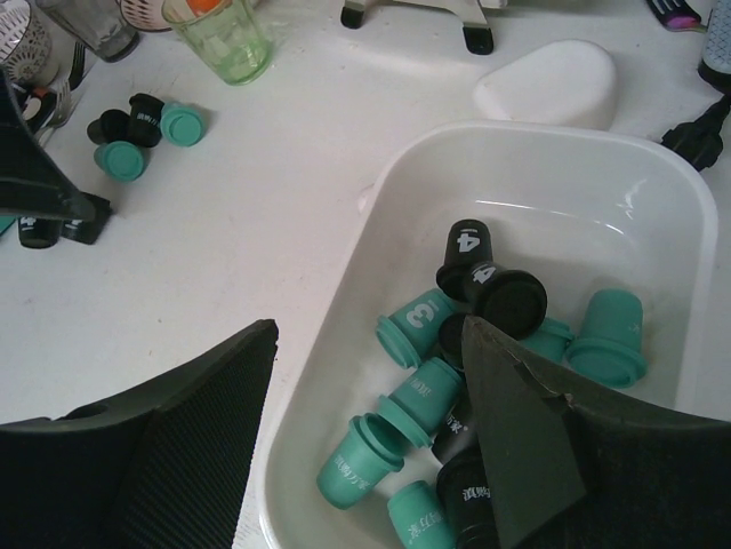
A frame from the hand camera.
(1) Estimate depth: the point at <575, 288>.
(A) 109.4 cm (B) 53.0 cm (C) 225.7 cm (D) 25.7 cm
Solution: (D)
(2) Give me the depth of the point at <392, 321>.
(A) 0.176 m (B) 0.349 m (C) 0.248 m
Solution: (C)
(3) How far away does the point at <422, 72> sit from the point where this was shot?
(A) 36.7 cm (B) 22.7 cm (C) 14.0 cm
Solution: (A)
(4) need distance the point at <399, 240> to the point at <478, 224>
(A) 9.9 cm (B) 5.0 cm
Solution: (B)
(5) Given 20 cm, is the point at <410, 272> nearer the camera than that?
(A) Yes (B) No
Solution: (B)
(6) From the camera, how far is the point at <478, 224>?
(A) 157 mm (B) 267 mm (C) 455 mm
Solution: (B)
